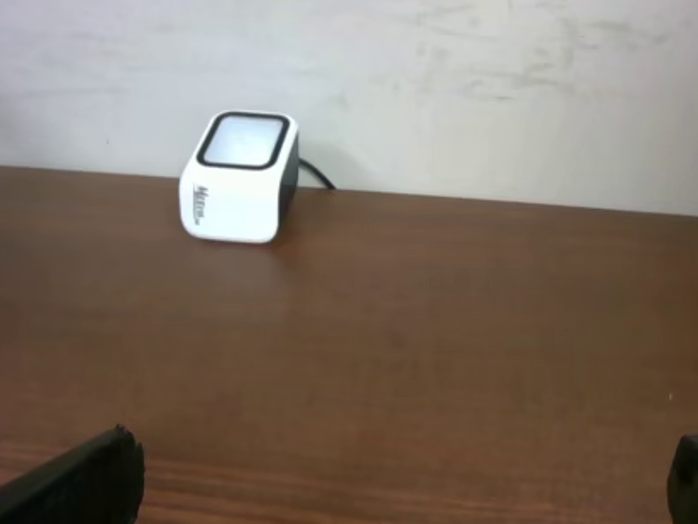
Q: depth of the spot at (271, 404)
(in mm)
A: 341 millimeters
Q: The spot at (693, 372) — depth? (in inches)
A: 14.3 inches
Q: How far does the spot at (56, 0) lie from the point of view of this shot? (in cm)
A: 58.6 centimeters
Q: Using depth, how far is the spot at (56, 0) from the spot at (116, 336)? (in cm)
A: 39.4 centimeters
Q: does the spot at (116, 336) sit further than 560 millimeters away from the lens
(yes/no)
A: No
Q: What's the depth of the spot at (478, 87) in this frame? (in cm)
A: 57.4 centimeters
